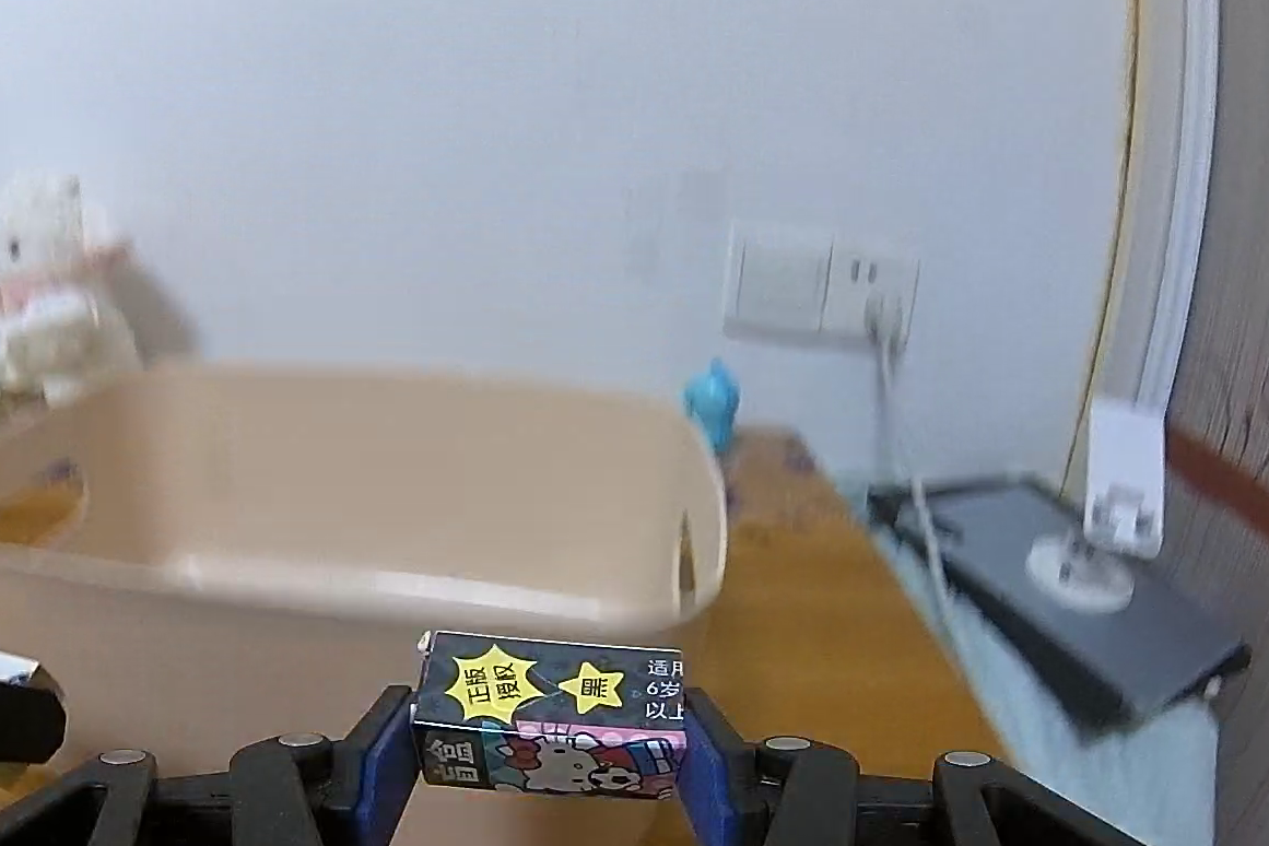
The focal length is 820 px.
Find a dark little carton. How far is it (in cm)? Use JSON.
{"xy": [553, 715], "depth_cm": 13.0}
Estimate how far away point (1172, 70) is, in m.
0.52
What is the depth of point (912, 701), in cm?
36.5
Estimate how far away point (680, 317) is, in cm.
67.5
